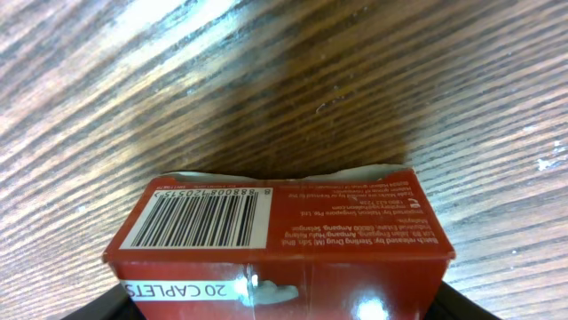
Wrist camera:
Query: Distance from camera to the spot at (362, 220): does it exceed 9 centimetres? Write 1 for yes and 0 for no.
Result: 0
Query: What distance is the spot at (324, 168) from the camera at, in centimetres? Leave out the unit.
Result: 8.0
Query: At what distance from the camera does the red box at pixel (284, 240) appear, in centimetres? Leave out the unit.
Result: 5.9
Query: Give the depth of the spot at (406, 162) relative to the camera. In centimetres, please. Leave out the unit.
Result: 7.7
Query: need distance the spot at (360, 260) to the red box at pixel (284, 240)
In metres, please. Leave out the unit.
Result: 0.015
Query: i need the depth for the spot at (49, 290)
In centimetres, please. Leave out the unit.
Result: 12.6
